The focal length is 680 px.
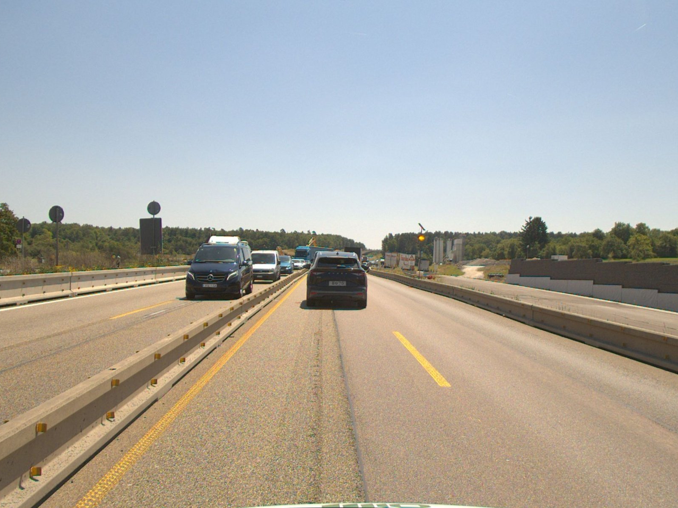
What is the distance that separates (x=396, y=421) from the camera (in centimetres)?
634

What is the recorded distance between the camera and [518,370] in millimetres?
9512

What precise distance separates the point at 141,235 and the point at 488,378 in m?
33.6

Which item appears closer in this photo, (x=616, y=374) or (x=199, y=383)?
(x=199, y=383)

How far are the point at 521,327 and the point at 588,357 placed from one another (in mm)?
5124

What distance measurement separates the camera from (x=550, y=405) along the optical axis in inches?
287

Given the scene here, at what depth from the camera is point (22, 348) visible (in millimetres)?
10979

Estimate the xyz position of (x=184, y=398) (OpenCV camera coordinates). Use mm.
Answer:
(-1631, 1451, 7211)

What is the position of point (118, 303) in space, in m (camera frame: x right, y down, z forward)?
(-6.87, 1.47, 21.28)

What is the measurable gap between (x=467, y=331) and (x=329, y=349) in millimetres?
4530

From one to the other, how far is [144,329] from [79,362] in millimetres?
4169

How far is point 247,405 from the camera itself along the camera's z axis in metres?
6.96

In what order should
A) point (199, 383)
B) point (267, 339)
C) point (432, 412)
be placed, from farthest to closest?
point (267, 339)
point (199, 383)
point (432, 412)

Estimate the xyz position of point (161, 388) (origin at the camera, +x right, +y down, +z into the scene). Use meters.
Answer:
(-1.87, 1.35, 7.22)

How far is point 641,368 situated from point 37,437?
9125mm

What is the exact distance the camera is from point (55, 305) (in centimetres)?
2023

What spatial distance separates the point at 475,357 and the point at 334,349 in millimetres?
2241

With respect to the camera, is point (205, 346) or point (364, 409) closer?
point (364, 409)

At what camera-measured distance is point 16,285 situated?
64.2 ft

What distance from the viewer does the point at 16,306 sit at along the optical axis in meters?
19.4

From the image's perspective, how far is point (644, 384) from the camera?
29.3ft

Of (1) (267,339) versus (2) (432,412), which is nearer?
(2) (432,412)

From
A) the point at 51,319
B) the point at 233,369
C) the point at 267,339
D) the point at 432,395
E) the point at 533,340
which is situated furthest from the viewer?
the point at 51,319
